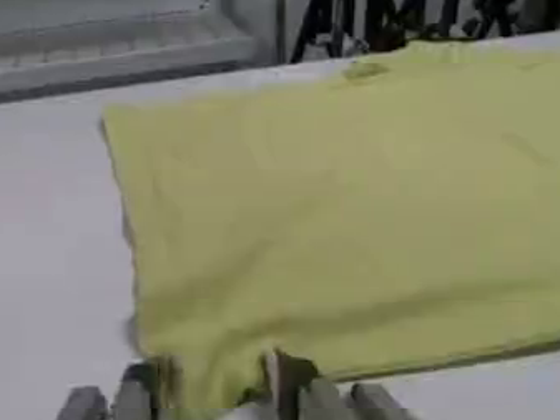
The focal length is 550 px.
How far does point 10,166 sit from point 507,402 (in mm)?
326

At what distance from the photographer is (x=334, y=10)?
1241mm

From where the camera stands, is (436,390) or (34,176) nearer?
(436,390)

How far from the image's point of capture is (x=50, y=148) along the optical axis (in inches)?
15.27

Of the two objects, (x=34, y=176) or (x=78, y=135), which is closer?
(x=34, y=176)

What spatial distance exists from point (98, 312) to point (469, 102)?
312 mm

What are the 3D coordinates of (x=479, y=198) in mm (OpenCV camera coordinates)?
(103, -5, 312)

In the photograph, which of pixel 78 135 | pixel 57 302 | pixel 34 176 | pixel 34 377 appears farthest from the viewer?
pixel 78 135

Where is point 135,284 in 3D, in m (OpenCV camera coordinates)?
(-0.069, 0.036, 0.254)

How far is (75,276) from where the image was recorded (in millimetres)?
260

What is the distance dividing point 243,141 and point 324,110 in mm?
78

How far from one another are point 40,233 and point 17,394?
0.118 m

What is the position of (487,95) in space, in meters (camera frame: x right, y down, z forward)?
(0.147, -0.082, 0.434)

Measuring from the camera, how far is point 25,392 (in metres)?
0.198

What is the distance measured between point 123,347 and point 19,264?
8.9 centimetres

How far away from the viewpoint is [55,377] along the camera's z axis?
8.06 inches

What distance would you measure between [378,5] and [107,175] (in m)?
0.964

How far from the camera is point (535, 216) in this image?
0.971 feet

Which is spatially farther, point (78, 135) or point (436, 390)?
point (78, 135)

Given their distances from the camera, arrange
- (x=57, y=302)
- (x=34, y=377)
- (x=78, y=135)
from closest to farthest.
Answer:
1. (x=34, y=377)
2. (x=57, y=302)
3. (x=78, y=135)

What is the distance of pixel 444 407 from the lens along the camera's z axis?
20.1 cm

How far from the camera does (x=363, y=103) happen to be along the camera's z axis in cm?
43.6

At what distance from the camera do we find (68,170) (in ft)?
1.177
